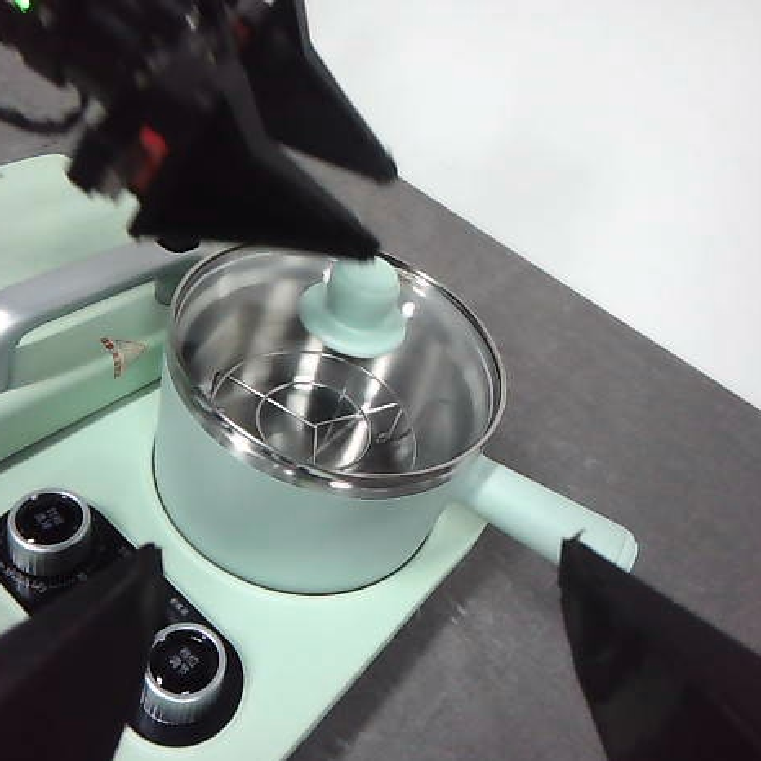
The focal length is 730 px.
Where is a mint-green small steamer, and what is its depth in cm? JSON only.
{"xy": [332, 392], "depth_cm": 39.8}
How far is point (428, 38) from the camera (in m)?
0.704
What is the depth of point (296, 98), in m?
0.282
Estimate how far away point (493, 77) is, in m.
0.682
